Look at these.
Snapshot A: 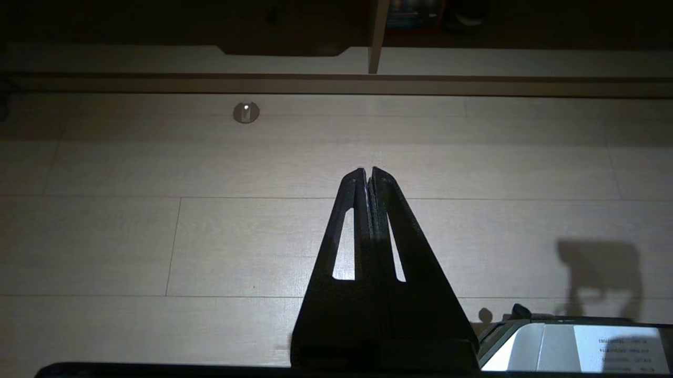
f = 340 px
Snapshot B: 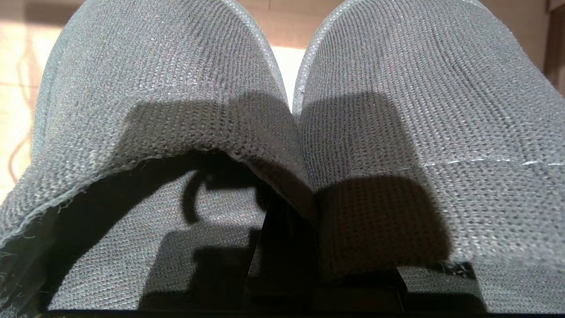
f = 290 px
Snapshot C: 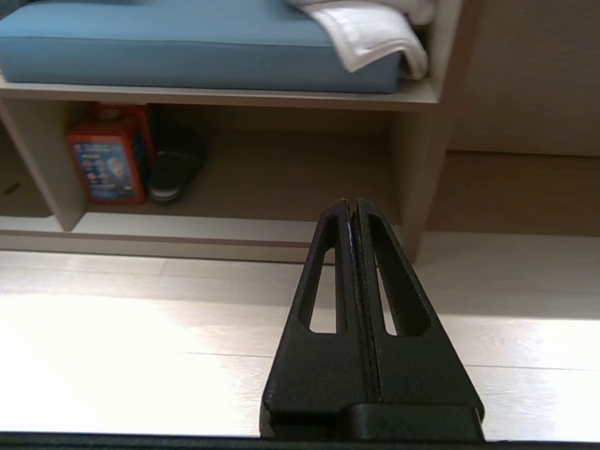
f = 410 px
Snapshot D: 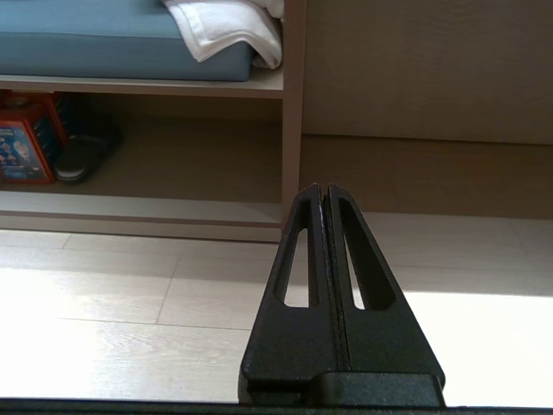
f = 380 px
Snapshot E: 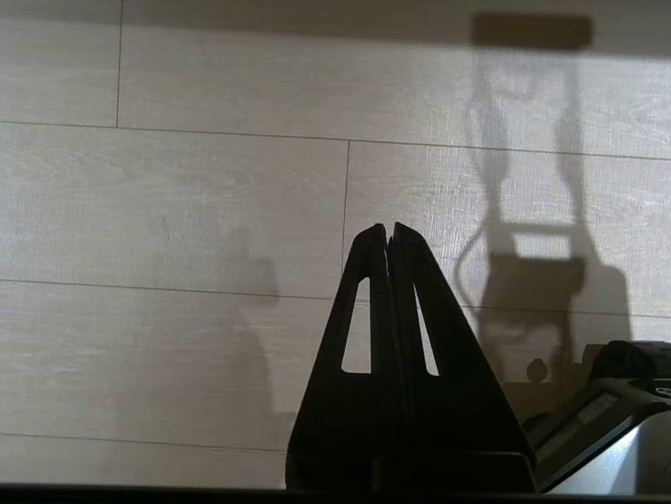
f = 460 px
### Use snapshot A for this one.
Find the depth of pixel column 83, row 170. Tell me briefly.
It's roughly 721 mm from the lens.

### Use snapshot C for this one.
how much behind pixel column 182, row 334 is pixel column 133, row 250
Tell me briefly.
Looks like 137 mm.

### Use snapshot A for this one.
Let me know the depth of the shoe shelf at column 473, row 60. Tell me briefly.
Depth: 724 mm.

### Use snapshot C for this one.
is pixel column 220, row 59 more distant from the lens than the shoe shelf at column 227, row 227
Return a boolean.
False

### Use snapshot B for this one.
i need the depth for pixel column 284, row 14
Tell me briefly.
Its depth is about 544 mm.

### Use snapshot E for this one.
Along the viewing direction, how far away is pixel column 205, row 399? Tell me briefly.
That's 575 mm.

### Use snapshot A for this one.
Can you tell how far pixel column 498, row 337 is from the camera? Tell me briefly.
Its depth is about 410 mm.

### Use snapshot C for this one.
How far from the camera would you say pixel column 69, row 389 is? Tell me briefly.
Maybe 772 mm.

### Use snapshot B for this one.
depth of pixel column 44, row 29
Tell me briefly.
About 542 mm.

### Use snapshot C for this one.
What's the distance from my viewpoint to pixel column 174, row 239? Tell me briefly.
Roughly 957 mm from the viewpoint.

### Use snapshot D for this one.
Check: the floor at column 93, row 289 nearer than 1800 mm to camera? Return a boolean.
True

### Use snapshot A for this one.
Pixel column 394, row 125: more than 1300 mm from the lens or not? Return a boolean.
False

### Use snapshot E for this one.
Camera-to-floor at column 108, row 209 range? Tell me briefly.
That's 571 mm.

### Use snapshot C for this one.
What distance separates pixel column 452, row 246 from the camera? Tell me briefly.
Roughly 1026 mm from the viewpoint.

